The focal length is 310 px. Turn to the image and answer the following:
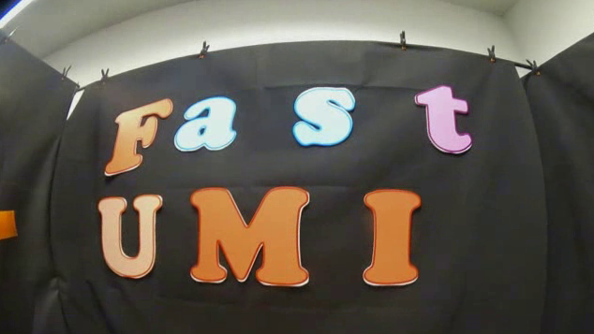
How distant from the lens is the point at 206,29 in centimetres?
165.2

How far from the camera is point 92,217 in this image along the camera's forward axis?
0.856 metres

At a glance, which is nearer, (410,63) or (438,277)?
(438,277)

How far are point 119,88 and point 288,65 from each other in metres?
0.709

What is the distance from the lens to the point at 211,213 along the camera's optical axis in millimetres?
819

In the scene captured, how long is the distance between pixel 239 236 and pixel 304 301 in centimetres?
27.2

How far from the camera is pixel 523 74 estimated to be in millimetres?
1080

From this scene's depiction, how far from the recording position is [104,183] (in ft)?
2.948

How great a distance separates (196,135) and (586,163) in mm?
1266

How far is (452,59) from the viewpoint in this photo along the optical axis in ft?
3.466

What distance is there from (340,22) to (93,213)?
4.980 ft

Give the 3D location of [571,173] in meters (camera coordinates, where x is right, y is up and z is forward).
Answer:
(0.882, 0.050, 0.688)

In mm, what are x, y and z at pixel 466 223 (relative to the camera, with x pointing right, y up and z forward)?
(495, -168, 766)

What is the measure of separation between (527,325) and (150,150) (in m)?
1.358

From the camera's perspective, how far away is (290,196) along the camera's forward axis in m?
0.832

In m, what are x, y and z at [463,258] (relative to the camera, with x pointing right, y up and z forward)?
(0.476, -0.280, 0.723)

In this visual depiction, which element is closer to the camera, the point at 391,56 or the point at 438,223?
the point at 438,223

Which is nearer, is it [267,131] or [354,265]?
[354,265]

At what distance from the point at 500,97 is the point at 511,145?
25.1cm

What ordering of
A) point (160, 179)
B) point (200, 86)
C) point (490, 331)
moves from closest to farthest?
point (490, 331)
point (160, 179)
point (200, 86)

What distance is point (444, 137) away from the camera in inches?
34.95

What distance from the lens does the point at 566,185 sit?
27.45 inches

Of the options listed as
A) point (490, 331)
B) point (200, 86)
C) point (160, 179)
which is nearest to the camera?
point (490, 331)
